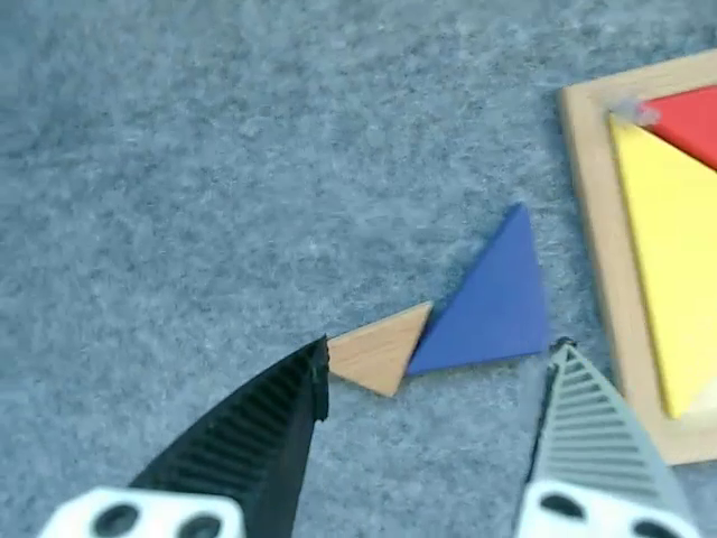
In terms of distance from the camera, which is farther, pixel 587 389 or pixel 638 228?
pixel 638 228

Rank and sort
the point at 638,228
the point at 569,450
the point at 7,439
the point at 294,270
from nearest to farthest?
the point at 569,450
the point at 638,228
the point at 294,270
the point at 7,439

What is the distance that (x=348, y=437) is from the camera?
0.579 feet

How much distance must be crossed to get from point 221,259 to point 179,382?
0.156 feet

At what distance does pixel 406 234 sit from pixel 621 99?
0.072 m

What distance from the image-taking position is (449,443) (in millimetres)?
173

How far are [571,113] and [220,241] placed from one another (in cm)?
11.6

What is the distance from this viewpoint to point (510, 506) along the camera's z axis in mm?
173

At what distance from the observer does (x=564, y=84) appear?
0.499 feet

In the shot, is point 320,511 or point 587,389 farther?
point 320,511

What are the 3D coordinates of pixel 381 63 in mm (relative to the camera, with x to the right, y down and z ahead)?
(7, -64, 157)

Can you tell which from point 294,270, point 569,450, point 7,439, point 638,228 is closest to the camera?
point 569,450

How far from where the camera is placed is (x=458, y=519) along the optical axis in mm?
176

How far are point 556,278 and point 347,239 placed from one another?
0.222ft

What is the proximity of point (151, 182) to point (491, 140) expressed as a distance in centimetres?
11.2

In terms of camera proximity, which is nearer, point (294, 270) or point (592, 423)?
point (592, 423)

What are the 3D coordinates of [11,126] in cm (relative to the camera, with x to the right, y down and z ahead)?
(-11.9, -4.9, 17.4)

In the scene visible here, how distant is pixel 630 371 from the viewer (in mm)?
155

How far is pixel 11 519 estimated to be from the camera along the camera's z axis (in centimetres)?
19.7

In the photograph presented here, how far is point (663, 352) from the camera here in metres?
0.152

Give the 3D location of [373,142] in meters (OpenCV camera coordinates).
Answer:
(0.005, -0.040, 0.161)

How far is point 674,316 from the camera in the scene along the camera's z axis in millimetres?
153

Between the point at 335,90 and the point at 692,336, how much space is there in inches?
5.25
